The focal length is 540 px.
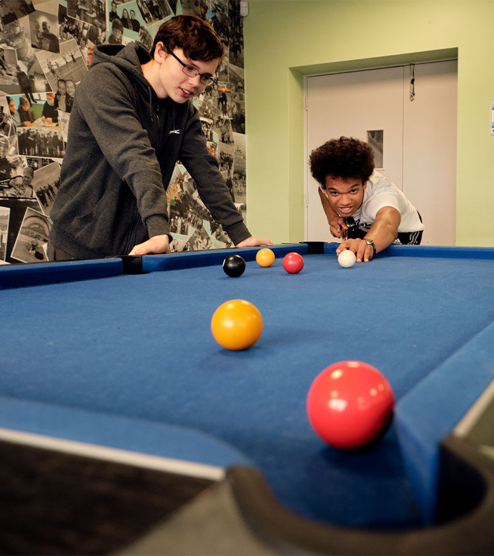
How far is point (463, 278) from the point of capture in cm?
189

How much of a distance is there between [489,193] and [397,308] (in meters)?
3.82

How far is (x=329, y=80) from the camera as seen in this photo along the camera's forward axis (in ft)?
17.7

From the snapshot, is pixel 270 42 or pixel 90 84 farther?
pixel 270 42

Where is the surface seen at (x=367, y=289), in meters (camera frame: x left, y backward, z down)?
(-0.37, -1.64, 0.03)

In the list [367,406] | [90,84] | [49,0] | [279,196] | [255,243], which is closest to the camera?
[367,406]

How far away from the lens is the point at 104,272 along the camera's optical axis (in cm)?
194

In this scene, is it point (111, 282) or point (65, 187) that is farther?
point (65, 187)

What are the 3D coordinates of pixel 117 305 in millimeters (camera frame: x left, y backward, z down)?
(328, -1365, 70)

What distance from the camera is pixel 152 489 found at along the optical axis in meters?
0.39

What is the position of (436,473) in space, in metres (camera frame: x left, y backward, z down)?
(-0.14, -0.41, 0.15)

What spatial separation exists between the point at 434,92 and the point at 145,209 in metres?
3.82

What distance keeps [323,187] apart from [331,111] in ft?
7.43

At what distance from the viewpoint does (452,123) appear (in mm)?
4945

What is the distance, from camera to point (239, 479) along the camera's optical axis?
15.2 inches

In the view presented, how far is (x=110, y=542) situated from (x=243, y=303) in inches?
26.0

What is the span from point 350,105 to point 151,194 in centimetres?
373

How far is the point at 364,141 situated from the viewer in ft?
17.3

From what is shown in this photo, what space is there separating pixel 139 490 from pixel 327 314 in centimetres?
89

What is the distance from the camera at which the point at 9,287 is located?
1.66m

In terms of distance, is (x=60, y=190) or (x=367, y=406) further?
(x=60, y=190)

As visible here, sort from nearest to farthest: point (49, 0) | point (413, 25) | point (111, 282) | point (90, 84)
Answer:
point (111, 282)
point (90, 84)
point (49, 0)
point (413, 25)

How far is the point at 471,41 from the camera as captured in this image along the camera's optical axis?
452 centimetres
